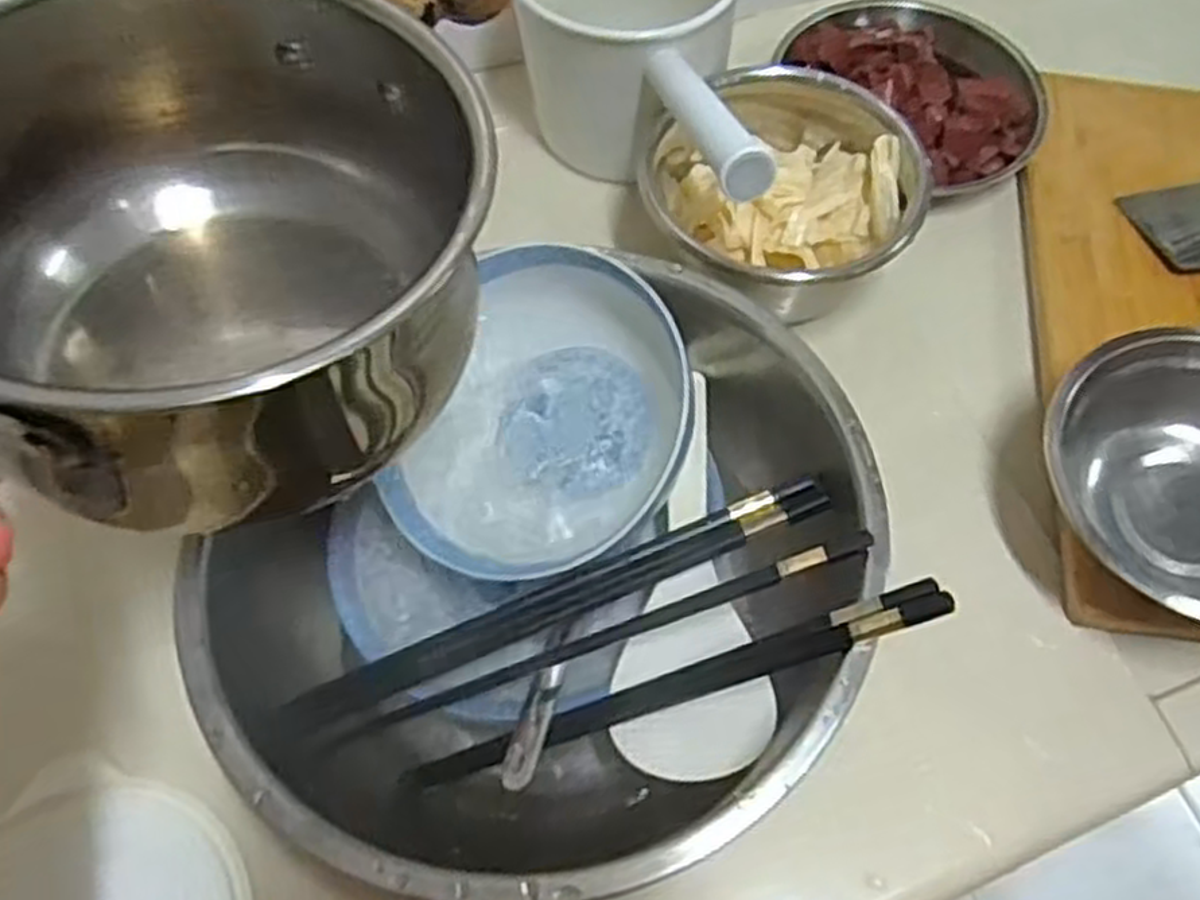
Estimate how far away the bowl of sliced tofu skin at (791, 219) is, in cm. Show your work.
Opposite edges: (665, 110), (836, 309)
Actual size ≈ 15.6 cm
Size in the image = √((836 - 665)² + (309 - 110)²) = 262 px
Focal length ≈ 990 px
Distance from the camera = focal length × actual size / size in the image = 990 × 15.6 / 262 = 58.9 cm
